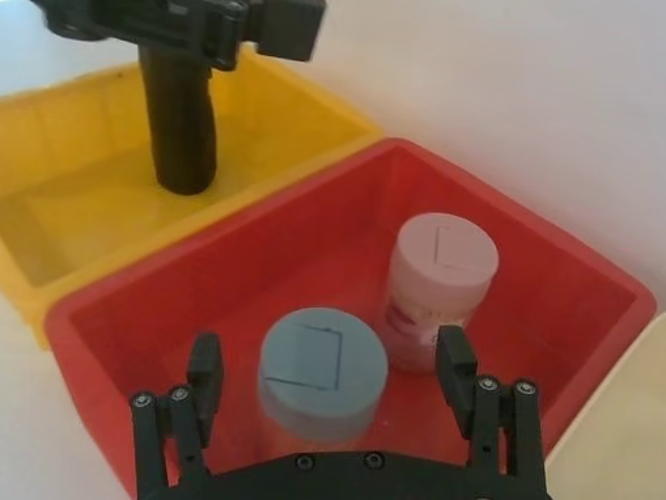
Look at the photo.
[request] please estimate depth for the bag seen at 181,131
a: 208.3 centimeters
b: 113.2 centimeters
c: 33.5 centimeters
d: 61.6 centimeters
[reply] c
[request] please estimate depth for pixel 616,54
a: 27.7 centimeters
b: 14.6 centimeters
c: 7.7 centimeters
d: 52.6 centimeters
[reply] a
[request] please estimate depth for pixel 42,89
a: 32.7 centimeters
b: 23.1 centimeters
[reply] a
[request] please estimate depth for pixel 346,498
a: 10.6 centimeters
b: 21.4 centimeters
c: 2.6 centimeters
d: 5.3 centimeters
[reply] a
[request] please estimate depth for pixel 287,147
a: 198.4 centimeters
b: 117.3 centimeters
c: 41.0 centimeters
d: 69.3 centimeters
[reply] c
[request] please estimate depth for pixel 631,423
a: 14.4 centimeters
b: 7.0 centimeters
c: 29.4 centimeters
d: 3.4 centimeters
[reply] c
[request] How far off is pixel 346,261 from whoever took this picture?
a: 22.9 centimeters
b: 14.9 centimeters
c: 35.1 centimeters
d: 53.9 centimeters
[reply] c
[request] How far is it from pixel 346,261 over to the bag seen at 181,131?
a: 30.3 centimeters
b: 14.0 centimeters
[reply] b
